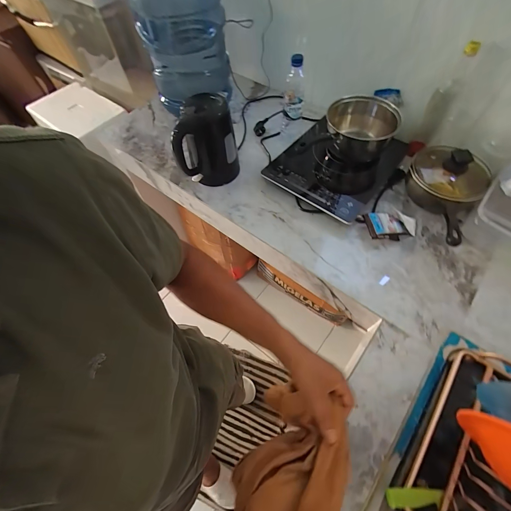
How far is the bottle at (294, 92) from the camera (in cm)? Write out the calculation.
Edge pixels: (293, 54), (288, 125)
Physical size ≈ 20.6 cm
Size in pixels = √((293 - 288)² + (125 - 54)²) = 71 px
Focal length ≈ 270 px
Depth = focal length · physical size / size in pixels = 270 · 20.6 / 71 = 78.3 cm
